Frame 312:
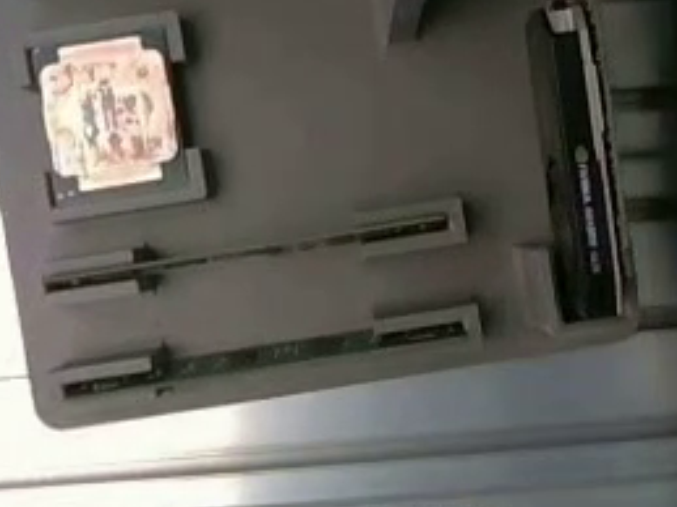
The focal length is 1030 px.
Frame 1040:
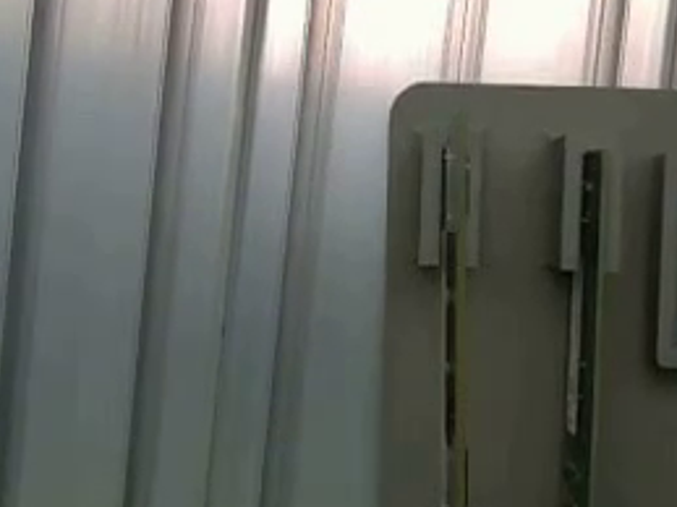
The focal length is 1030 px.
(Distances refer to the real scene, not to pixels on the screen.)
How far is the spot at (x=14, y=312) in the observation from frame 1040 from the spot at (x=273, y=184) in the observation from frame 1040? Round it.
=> 8 centimeters
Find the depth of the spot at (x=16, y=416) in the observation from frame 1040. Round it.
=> 30 centimeters
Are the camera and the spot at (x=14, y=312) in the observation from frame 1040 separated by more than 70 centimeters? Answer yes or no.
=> no
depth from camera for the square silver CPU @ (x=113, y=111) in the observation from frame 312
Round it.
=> 35 centimeters
